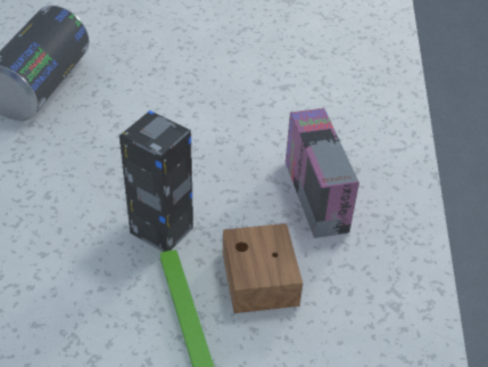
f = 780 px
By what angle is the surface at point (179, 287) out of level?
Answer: 0°
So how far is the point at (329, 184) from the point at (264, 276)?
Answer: 9.5 cm
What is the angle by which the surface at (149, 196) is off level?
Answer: 90°
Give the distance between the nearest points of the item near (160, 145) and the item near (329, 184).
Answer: 10.2 cm
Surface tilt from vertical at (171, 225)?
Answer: 0°
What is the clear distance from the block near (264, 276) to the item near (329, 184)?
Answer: 2.8 cm
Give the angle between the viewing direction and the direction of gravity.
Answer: 45°
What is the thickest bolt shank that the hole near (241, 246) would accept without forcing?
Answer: 1.1 cm
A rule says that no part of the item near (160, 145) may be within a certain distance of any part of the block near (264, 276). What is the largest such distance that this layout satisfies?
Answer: 3.7 cm
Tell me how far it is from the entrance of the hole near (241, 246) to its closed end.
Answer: 1.1 cm
